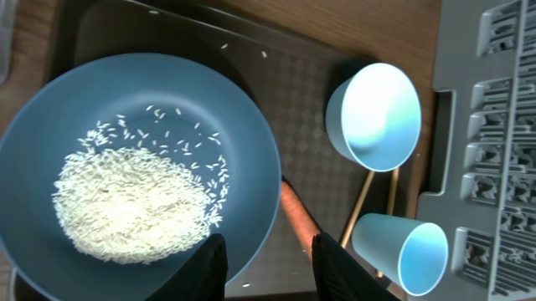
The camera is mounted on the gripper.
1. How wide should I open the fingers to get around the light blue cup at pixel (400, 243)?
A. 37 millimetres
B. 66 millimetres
B
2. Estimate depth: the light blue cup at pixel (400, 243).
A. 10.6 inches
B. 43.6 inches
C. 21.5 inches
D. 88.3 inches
A
